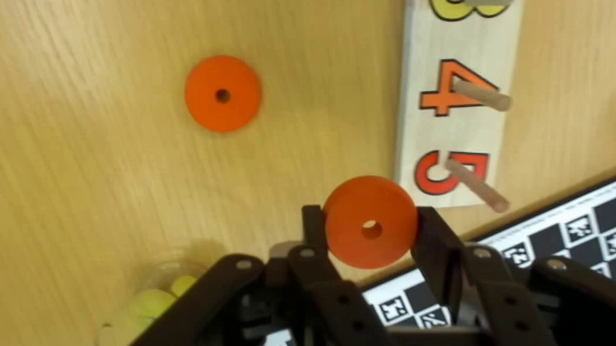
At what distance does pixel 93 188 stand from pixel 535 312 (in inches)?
8.21

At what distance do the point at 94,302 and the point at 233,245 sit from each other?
0.090 m

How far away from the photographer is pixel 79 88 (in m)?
0.203

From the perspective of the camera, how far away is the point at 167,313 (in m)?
0.097

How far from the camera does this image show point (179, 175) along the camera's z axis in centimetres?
22.6

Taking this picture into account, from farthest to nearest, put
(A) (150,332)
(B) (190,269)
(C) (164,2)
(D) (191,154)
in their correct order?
(B) (190,269) > (D) (191,154) > (C) (164,2) > (A) (150,332)

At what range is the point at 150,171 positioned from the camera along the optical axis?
0.730 ft

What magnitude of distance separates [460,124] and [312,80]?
0.080 meters

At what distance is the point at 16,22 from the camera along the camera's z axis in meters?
0.190

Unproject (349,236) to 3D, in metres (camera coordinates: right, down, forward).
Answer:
(0.016, 0.025, 0.164)

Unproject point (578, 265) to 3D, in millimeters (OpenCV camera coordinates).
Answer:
(77, 26, 123)

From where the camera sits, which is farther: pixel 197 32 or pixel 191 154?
pixel 191 154

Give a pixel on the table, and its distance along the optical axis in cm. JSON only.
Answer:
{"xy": [65, 138], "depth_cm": 21.1}

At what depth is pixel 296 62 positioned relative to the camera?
21.3 cm

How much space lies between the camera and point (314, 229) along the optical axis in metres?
0.146

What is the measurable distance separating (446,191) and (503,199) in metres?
0.055

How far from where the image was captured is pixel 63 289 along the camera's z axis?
24.1 centimetres

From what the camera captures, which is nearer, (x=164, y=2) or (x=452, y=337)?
(x=452, y=337)
